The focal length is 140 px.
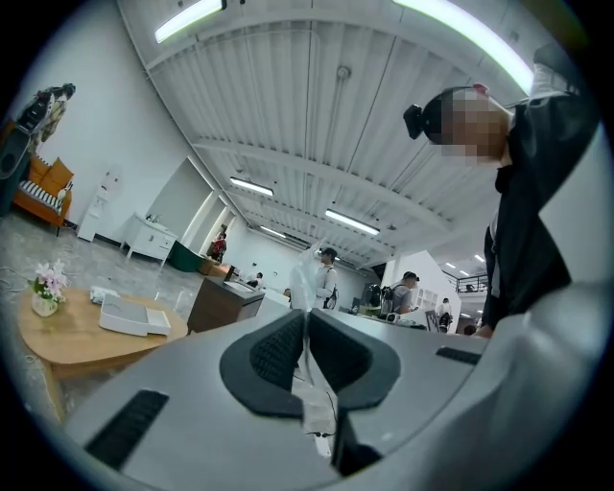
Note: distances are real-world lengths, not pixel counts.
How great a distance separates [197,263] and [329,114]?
4.521 meters

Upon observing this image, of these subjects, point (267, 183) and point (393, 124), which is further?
point (267, 183)

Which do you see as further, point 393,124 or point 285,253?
point 285,253

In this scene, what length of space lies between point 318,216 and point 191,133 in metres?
3.629

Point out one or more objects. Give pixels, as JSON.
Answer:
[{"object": "bandage box", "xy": [101, 294]}, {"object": "open box", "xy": [129, 315]}]

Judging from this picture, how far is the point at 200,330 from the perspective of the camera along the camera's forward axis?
1.041m

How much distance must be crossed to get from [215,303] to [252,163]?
273.6cm

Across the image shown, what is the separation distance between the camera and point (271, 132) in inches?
74.25

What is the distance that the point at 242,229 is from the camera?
5192mm

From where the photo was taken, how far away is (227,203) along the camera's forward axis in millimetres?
4575

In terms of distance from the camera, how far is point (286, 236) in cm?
513.8

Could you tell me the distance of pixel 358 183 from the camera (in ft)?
6.770

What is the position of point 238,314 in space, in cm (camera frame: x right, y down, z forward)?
(-58.1, 64.3, 111.2)

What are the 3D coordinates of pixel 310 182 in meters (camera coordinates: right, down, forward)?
(0.096, -1.122, 2.702)

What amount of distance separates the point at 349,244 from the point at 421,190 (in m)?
2.971

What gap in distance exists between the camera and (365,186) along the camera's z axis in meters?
2.053

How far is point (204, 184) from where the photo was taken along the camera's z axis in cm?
357.5

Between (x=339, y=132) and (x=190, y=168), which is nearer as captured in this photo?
(x=339, y=132)
